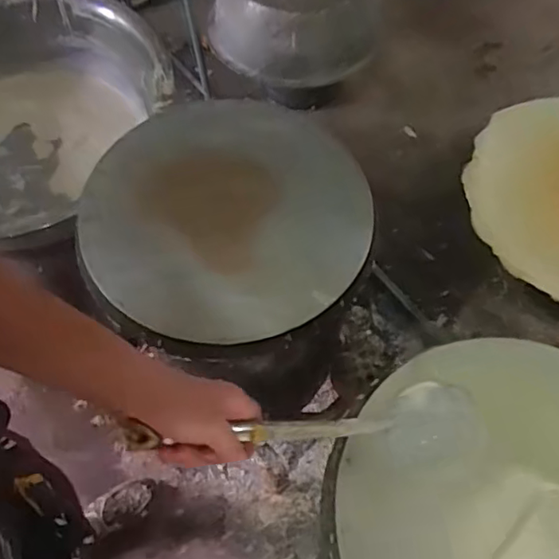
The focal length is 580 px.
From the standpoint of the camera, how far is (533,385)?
26.32 inches

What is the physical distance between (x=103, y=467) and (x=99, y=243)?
906 millimetres

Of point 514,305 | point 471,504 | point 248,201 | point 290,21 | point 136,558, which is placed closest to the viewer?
point 471,504

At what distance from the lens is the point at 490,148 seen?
83.6 centimetres

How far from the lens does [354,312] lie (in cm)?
85.5

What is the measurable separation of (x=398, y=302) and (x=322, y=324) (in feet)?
2.961

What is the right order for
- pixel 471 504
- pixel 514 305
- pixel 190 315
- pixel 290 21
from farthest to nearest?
1. pixel 290 21
2. pixel 514 305
3. pixel 190 315
4. pixel 471 504

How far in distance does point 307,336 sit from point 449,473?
25.2 centimetres

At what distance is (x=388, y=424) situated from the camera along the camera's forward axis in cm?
56.0

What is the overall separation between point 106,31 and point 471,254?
1.166 m

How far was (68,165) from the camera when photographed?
45.04 inches

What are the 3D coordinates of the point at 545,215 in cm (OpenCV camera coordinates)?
(36.1, -8.7, 79.5)

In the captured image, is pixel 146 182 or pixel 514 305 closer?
pixel 146 182

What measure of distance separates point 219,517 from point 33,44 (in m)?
1.119

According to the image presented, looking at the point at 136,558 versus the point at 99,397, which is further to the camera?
the point at 136,558

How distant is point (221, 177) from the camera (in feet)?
2.676

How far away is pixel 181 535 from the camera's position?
133.8cm

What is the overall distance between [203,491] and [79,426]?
374 millimetres

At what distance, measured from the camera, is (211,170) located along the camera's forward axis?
0.819 m

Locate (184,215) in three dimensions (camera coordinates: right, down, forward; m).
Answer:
(-0.135, -0.091, 0.810)

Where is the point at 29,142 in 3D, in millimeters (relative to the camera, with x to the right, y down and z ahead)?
(-496, -272, 1124)

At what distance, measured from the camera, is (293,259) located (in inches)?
30.30

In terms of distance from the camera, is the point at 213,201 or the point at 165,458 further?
the point at 213,201
